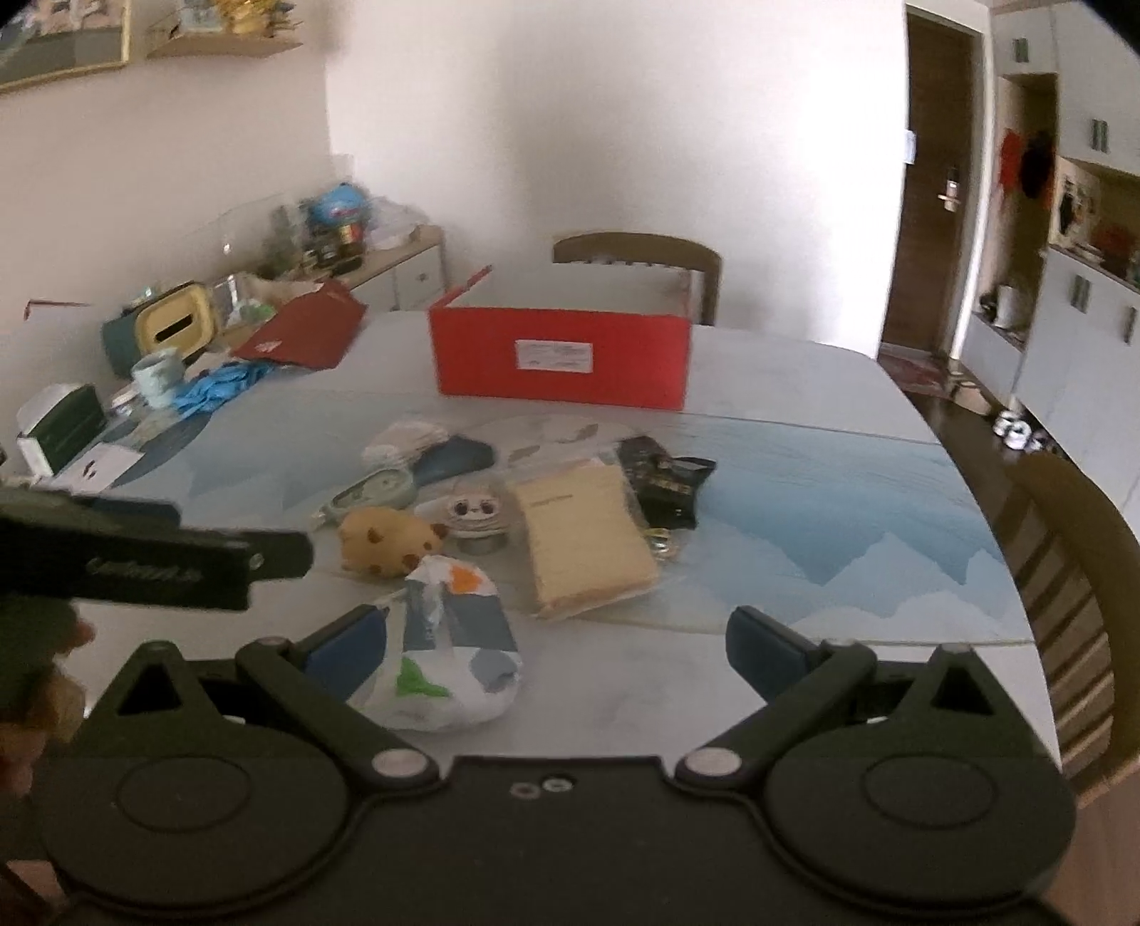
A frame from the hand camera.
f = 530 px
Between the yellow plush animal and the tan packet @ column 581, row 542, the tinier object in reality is the yellow plush animal.
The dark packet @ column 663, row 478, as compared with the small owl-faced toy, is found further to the right in the image.
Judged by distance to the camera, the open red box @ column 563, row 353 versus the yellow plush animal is farther.
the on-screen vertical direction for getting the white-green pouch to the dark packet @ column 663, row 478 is up
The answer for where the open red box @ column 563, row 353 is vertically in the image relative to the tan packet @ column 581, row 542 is up.
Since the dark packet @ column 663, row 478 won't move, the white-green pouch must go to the right in the image to meet it.
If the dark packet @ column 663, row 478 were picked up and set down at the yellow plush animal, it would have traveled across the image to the left.
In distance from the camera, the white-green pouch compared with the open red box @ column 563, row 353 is closer.
